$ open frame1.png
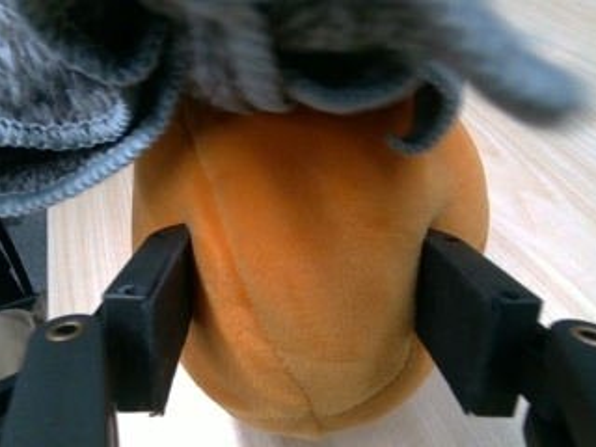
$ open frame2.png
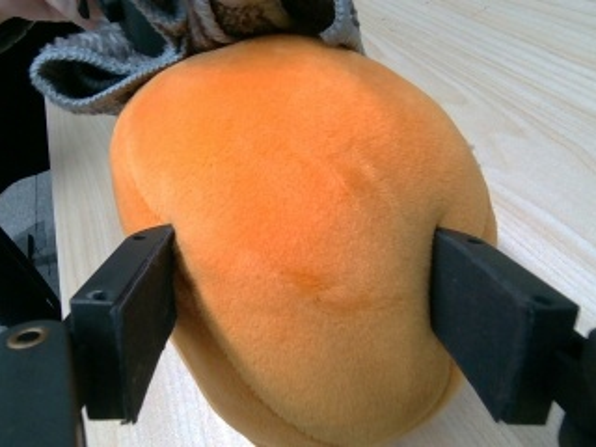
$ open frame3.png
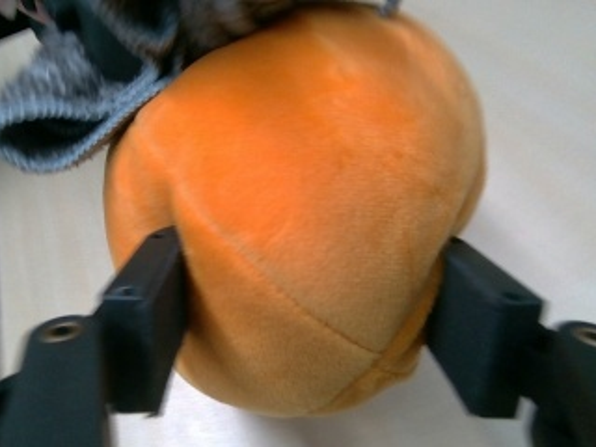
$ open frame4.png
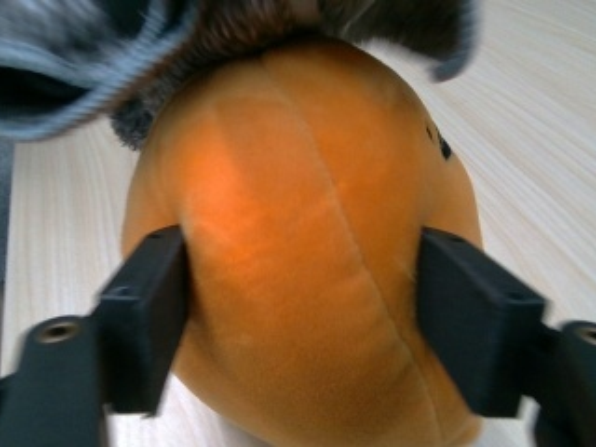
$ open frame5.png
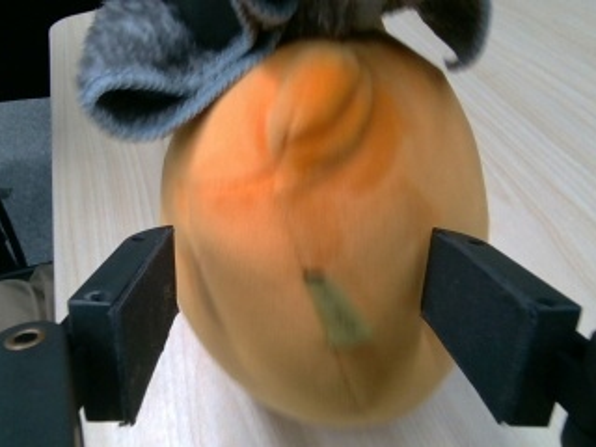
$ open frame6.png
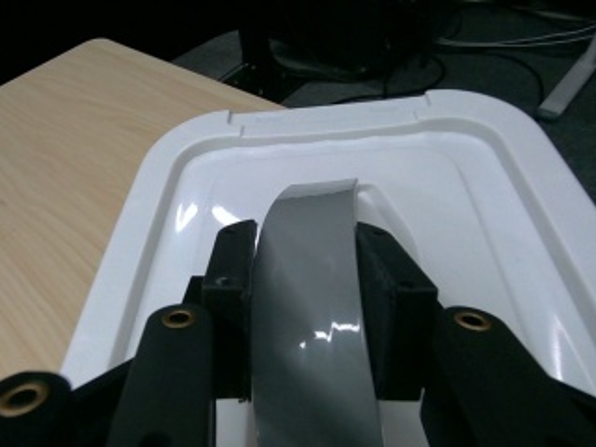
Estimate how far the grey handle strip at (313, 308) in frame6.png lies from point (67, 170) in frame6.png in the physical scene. 38.7 centimetres or so.
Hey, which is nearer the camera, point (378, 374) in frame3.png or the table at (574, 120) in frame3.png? That's point (378, 374) in frame3.png.
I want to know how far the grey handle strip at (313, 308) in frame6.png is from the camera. Close to 8.0 centimetres.
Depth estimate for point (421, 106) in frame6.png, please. Roughly 19.1 centimetres.
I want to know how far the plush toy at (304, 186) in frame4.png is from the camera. Approximately 8.1 centimetres.
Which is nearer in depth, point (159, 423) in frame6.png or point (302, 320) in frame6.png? It looks like point (159, 423) in frame6.png is nearer.
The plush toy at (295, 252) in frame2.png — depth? It's roughly 9.9 centimetres from the lens.
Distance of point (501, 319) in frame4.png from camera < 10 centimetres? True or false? true
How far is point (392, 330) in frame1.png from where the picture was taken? Somewhere near 8.9 centimetres.
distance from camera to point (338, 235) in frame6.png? 8.9 centimetres from the camera.
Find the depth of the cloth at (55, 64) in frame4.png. Depth: 7.1 centimetres.
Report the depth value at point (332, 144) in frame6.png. 18.6 centimetres or so.
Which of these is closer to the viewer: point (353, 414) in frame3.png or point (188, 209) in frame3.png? That's point (188, 209) in frame3.png.
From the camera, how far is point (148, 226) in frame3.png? Roughly 8.9 centimetres from the viewpoint.
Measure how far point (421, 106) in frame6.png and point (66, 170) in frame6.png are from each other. They're about 34.5 centimetres apart.
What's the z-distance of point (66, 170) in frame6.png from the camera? Roughly 38.3 centimetres.
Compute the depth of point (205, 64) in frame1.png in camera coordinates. It's 7.9 centimetres away.
